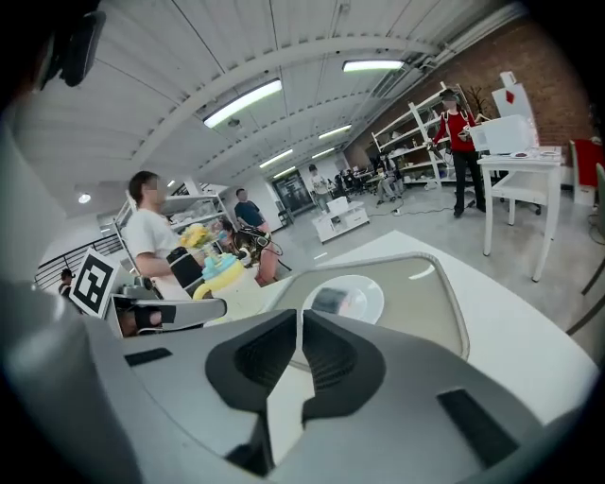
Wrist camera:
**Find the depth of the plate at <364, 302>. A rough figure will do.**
Depth: 23 cm.

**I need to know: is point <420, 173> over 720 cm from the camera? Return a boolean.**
False

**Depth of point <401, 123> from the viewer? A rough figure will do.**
I'd estimate 267 cm.

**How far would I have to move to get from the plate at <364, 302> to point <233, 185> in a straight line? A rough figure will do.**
~550 cm

